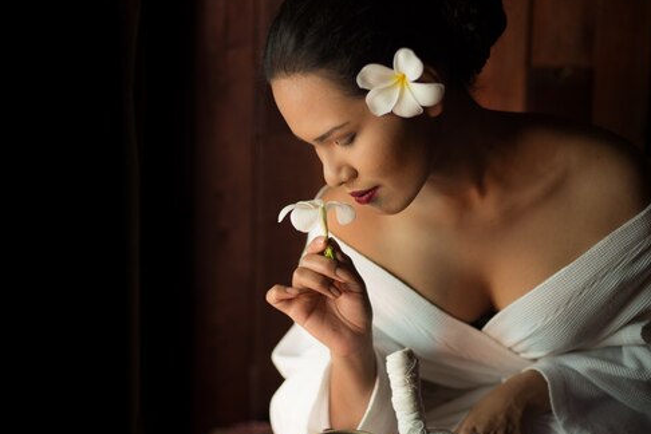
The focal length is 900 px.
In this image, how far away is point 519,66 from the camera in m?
1.88

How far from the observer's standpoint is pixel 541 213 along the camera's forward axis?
1.42 meters

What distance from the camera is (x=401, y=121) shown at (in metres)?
1.22

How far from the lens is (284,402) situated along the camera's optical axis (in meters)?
1.45

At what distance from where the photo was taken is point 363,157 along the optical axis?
3.95ft

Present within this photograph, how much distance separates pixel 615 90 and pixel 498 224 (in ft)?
2.10

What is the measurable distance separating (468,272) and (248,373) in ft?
2.48

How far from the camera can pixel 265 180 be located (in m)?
1.90

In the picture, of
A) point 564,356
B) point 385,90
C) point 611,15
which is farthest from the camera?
point 611,15

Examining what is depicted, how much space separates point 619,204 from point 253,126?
784mm

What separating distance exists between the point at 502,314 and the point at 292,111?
0.46 m

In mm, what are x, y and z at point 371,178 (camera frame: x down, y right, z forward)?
(-51, 62, 1221)

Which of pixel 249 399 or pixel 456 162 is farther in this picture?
pixel 249 399

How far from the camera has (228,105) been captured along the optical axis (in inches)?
73.0

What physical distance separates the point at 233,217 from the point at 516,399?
812 mm

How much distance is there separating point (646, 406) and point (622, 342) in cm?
10

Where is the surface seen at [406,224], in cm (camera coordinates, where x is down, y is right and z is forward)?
(1, 13, 145)

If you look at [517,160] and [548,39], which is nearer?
[517,160]

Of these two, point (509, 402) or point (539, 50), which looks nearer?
point (509, 402)

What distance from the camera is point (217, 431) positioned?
6.42 ft

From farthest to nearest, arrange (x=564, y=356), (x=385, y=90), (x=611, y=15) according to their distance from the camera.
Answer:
(x=611, y=15)
(x=564, y=356)
(x=385, y=90)

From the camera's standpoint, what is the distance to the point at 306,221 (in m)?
1.21

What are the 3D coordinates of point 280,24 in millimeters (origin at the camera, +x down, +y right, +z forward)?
(-260, -61, 1221)
